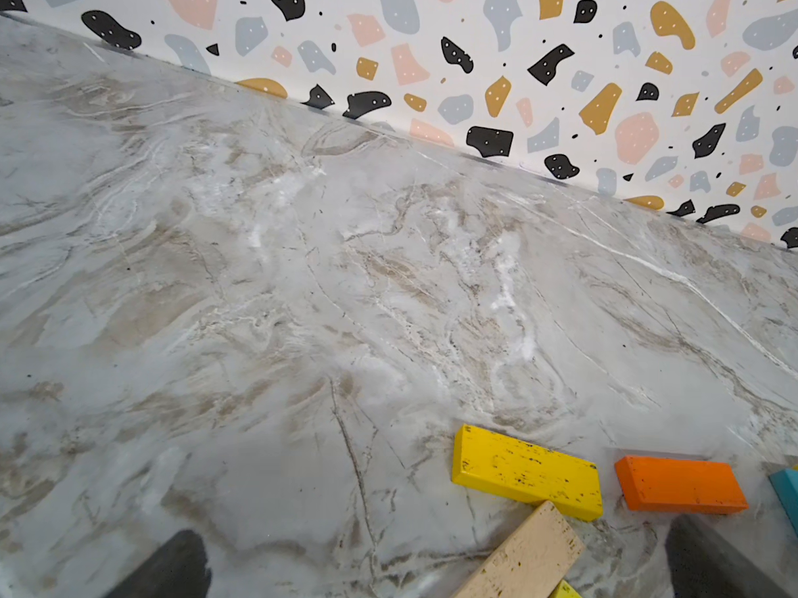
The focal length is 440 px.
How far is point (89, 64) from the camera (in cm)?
38.1
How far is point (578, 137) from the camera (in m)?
0.519
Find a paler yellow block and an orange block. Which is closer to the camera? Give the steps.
Paler yellow block: pixel (509, 467), depth: about 25.5 cm
Orange block: pixel (662, 483), depth: about 28.3 cm
Compare the depths: 25.5 < 28.3
Closer to the camera: paler yellow block
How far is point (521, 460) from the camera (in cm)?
26.1
